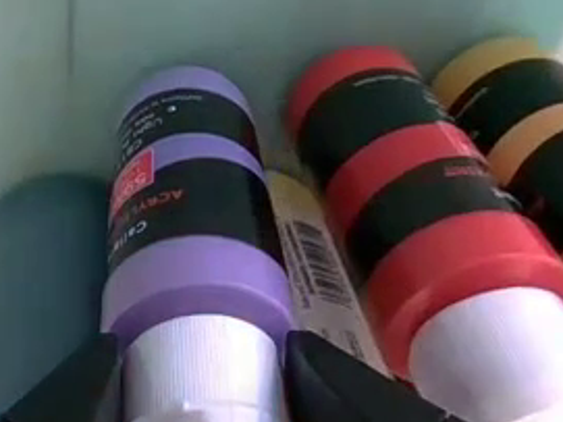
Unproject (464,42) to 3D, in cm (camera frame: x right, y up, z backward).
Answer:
(4.3, 4.0, -17.7)

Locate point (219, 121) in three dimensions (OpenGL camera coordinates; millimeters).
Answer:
(-13, 18, -142)

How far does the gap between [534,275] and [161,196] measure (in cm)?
6.3

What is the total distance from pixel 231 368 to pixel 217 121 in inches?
2.44

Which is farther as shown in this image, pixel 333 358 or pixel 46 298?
pixel 46 298

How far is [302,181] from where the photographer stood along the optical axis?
0.185 m

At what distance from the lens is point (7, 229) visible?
0.161 m

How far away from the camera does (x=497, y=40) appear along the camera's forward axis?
0.585ft

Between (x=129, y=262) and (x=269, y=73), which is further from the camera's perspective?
(x=269, y=73)

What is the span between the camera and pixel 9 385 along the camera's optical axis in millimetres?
123

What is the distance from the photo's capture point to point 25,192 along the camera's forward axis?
0.170 meters

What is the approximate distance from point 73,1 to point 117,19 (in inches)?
0.41

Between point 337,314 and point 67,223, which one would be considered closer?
point 337,314

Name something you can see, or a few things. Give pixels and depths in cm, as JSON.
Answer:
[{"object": "purple paint bottle", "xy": [194, 196], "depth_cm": 12.0}]

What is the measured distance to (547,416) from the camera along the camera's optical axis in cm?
10.1

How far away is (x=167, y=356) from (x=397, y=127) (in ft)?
0.236

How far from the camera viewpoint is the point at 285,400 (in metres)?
0.099

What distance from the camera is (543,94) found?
0.157m
